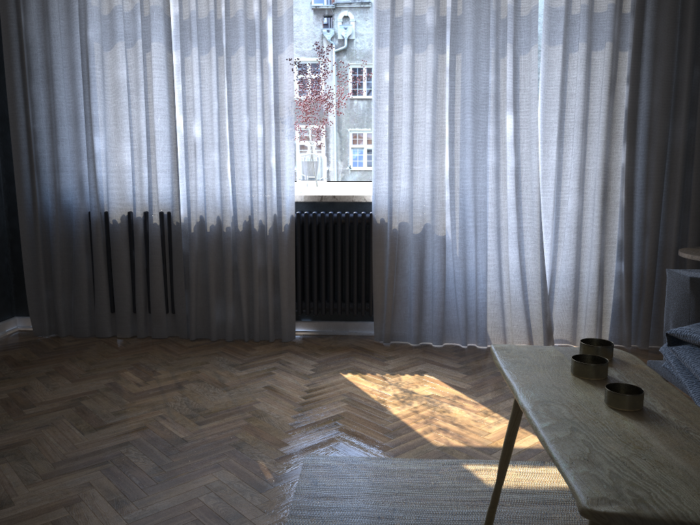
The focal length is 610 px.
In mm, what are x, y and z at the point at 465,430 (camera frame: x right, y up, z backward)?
(437, -596, -2284)

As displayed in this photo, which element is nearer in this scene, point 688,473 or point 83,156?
point 688,473

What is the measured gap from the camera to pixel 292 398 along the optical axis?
103 inches

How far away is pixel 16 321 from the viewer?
3.76 m

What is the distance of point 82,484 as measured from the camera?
1.88 metres

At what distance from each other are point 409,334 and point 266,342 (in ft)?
2.69

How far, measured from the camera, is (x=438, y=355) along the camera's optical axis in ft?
10.6

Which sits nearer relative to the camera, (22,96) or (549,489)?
(549,489)

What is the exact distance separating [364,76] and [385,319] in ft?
4.80

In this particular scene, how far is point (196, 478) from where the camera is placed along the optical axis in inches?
75.5

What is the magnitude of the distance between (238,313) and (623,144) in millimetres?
2317

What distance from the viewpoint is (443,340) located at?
343 centimetres

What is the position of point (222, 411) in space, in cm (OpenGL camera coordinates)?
(-52, -57, -246)

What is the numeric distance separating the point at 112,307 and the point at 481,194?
2220mm

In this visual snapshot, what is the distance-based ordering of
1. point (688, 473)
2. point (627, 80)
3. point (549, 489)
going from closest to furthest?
point (688, 473)
point (549, 489)
point (627, 80)

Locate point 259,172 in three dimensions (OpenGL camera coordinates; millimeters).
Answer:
(-503, 552, -3363)

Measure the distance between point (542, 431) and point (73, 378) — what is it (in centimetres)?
250

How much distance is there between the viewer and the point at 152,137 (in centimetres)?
336

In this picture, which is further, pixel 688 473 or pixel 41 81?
pixel 41 81

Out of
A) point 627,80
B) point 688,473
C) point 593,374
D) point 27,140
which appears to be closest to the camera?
point 688,473

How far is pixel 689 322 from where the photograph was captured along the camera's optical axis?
2211 mm

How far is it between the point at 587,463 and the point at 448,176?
259 centimetres

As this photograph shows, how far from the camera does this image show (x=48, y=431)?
227 centimetres
